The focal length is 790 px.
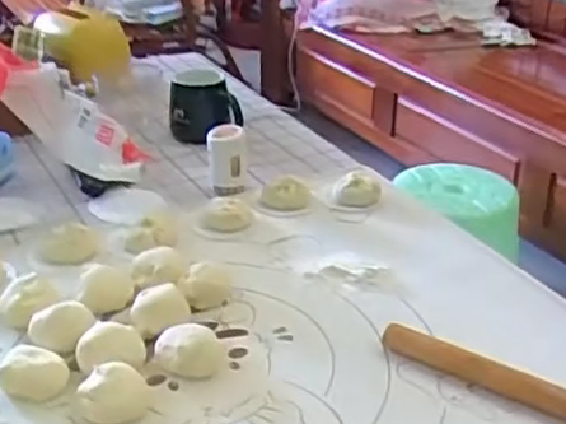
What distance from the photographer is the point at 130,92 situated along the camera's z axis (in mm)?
1304

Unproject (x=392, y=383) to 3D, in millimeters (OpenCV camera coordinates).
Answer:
(96, 151, 696)

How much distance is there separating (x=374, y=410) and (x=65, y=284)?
0.341 metres

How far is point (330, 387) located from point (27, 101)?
535mm

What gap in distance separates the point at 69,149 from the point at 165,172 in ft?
0.431

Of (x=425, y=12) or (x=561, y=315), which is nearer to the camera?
(x=561, y=315)

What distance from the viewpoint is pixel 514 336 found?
756 millimetres

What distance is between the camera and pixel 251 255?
2.954ft

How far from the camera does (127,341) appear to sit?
705 mm

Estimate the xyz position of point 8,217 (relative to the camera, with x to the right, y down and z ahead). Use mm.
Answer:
(-338, 6, 973)

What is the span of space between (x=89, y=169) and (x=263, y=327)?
16.12 inches

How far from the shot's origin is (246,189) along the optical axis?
107.1cm

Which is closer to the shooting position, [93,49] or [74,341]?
[74,341]

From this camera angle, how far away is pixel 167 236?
888 mm

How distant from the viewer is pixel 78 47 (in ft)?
4.171

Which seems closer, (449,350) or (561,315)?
(449,350)

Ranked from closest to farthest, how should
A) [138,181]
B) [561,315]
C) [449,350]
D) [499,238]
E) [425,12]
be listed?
[449,350] < [561,315] < [138,181] < [499,238] < [425,12]

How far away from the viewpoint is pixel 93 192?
1.022m

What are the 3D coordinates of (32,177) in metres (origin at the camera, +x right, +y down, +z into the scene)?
(-0.335, -0.046, 1.060)

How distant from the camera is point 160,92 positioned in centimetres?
133.6

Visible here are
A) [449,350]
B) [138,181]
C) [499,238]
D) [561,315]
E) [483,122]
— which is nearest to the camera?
[449,350]

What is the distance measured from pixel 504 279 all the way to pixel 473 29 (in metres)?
1.538
